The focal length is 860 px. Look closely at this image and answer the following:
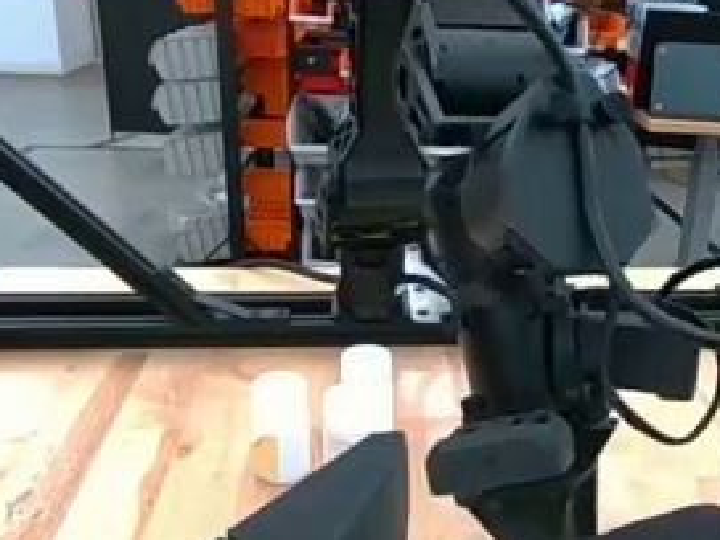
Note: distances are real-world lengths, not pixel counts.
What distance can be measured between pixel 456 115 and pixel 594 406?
144 mm

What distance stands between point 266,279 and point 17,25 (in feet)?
16.10

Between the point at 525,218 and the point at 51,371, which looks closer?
the point at 525,218

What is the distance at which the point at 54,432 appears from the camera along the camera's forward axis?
0.58 metres

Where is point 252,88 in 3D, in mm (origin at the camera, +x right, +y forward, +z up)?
(-311, 2726, 549)

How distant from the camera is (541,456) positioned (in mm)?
328

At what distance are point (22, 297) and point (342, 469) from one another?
0.72m

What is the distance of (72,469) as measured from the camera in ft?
1.78

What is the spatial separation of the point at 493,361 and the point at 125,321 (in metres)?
0.41

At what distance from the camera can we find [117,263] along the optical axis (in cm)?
68.8

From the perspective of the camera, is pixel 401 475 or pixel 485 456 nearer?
pixel 401 475

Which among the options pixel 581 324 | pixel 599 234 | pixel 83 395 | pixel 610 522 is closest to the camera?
pixel 599 234

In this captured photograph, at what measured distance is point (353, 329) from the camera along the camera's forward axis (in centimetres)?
69.7

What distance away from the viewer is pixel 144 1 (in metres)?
4.57

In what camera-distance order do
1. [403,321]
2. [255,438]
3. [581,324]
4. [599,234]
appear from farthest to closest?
[403,321] → [255,438] → [581,324] → [599,234]

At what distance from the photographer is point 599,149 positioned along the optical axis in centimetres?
31.9

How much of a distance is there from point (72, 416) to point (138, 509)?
0.12 metres

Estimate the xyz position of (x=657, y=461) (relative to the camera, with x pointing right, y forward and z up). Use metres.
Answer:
(0.194, 0.529, -0.125)

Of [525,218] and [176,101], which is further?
[176,101]

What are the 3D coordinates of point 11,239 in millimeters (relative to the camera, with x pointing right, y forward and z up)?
(-1216, 3266, 100)

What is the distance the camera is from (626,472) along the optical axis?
518mm

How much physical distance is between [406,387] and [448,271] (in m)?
0.25

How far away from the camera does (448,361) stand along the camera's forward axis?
671 mm
